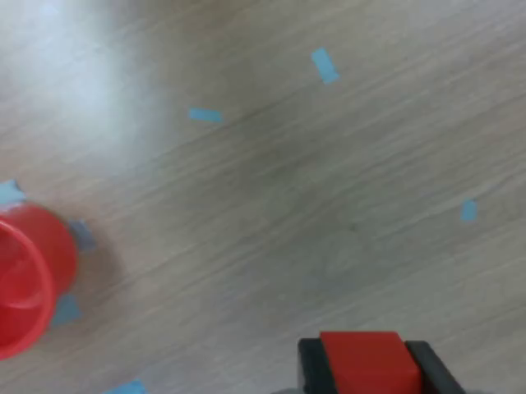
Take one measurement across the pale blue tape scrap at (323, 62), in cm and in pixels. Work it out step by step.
Actual size ≈ 2.5 cm
Opposite edges: (317, 50), (333, 81)
Apparent size = √((333 − 317)² + (81 − 50)²) = 35 px
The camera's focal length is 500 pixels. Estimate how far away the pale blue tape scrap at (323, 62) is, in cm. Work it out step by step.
Depth = focal length × actual size / apparent size = 500 × 2.5 / 35 = 35.7 cm
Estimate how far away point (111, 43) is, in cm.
35.0
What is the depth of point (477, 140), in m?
0.373
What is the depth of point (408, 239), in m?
0.385
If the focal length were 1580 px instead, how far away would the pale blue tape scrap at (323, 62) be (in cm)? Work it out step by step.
Depth = focal length × actual size / apparent size = 1580 × 2.5 / 35 = 112.9 cm
